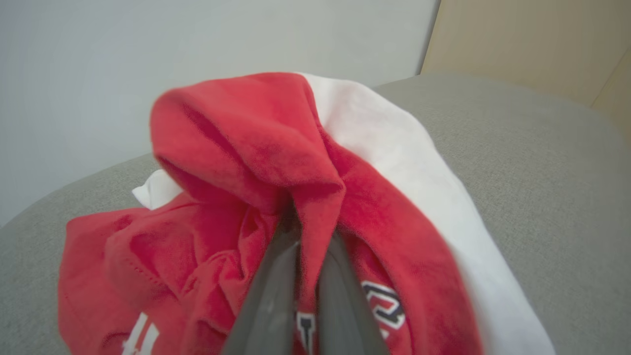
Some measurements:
Question: Estimate how far from the lens the light grey upholstered seat seen at <542, 172> is. Measure in millimetres. Digits only.
Answer: 244

Question: From this vantage point, how far off is the spot at <260, 18>? Measure in millimetres. Digits only.
Answer: 398

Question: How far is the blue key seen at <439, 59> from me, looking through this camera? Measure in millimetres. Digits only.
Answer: no blue key visible

Question: distance camera the spot at <314, 45>
Measure in millimetres. Digits only.
Answer: 492

